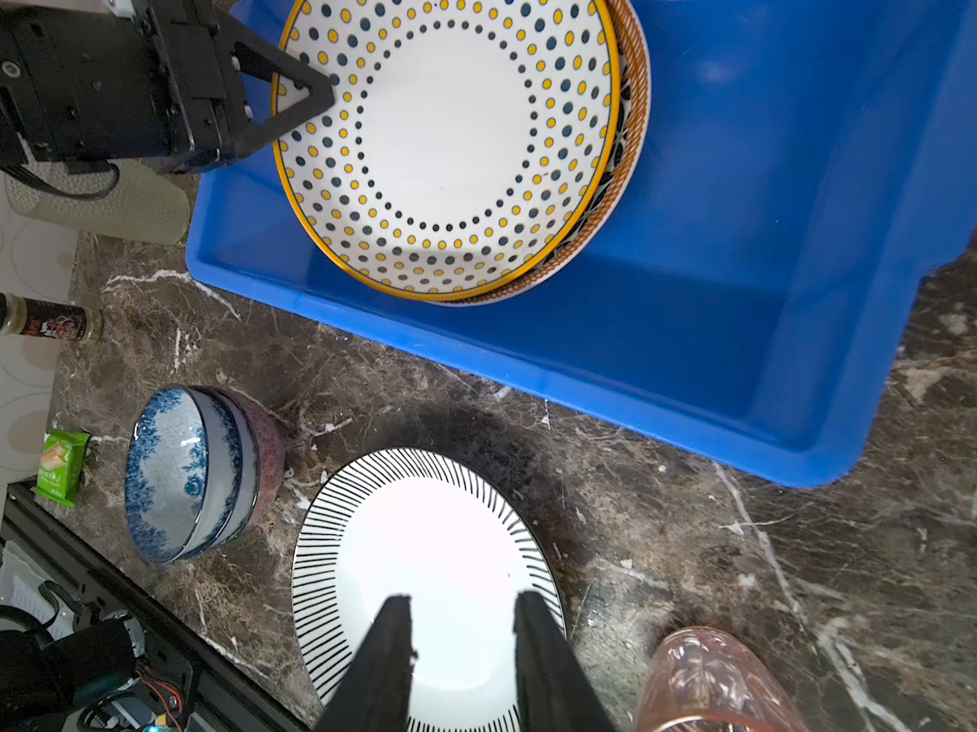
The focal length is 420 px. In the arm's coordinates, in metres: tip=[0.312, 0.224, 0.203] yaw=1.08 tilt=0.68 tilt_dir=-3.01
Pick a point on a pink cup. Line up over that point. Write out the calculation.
Pink cup: at (711, 695)
Going straight down, the gripper lands at: (587, 478)
Error right in the picture ≈ 0.059 m
Error up in the picture ≈ -0.067 m
Picture right, in the arm's axes = (cos(yaw), sin(yaw)) = (cos(1.08), sin(1.08)) = (0.471, 0.882)
Picture up, in the arm's axes = (-sin(yaw), cos(yaw)) = (-0.882, 0.471)
Move = error right * picture right + error up * picture up = 0.059 * (0.471, 0.882) + (-0.067) * (-0.882, 0.471) = (0.087, 0.020) m
New position = tip + move = (0.312, 0.224) + (0.087, 0.020) = (0.399, 0.244) m
Length of the move = sqrt(0.087^2 + 0.020^2) = 0.089 m
Already lined up (within 0.02 m)? 0.089 >= 0.02, so no
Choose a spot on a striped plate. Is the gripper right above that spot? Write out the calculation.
Striped plate: at (433, 556)
Going straight down, the gripper lands at: (587, 478)
Error right in the picture ≈ -0.108 m
Error up in the picture ≈ -0.058 m
Picture right, in the arm's axes = (cos(yaw), sin(yaw)) = (cos(1.08), sin(1.08)) = (0.471, 0.882)
Picture up, in the arm's axes = (-sin(yaw), cos(yaw)) = (-0.882, 0.471)
Move = error right * picture right + error up * picture up = -0.108 * (0.471, 0.882) + (-0.058) * (-0.882, 0.471) = (0.000, -0.123) m
New position = tip + move = (0.312, 0.224) + (0.000, -0.123) = (0.312, 0.101) m
Length of the move = sqrt(0.000^2 + (-0.123)^2) = 0.123 m
Lined up (within 0.02 m)? 0.123 >= 0.02, so no
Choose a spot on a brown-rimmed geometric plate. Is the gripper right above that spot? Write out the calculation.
Brown-rimmed geometric plate: at (635, 99)
Going straight down, the gripper lands at: (587, 478)
Error right in the picture ≈ 0.036 m
Error up in the picture ≈ 0.189 m
Picture right, in the arm's axes = (cos(yaw), sin(yaw)) = (cos(1.08), sin(1.08)) = (0.471, 0.882)
Picture up, in the arm's axes = (-sin(yaw), cos(yaw)) = (-0.882, 0.471)
Move = error right * picture right + error up * picture up = 0.036 * (0.471, 0.882) + 0.189 * (-0.882, 0.471) = (-0.150, 0.121) m
New position = tip + move = (0.312, 0.224) + (-0.150, 0.121) = (0.162, 0.345) m
Length of the move = sqrt((-0.150)^2 + 0.121^2) = 0.193 m
Lined up (within 0.02 m)? 0.193 >= 0.02, so no
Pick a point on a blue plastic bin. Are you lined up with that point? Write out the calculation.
Blue plastic bin: at (711, 329)
Going straight down, the gripper lands at: (587, 478)
Error right in the picture ≈ 0.070 m
Error up in the picture ≈ 0.083 m
Picture right, in the arm's axes = (cos(yaw), sin(yaw)) = (cos(1.08), sin(1.08)) = (0.471, 0.882)
Picture up, in the arm's axes = (-sin(yaw), cos(yaw)) = (-0.882, 0.471)
Move = error right * picture right + error up * picture up = 0.070 * (0.471, 0.882) + 0.083 * (-0.882, 0.471) = (-0.040, 0.101) m
New position = tip + move = (0.312, 0.224) + (-0.040, 0.101) = (0.272, 0.325) m
Length of the move = sqrt((-0.040)^2 + 0.101^2) = 0.109 m
Lined up (within 0.02 m)? 0.109 >= 0.02, so no
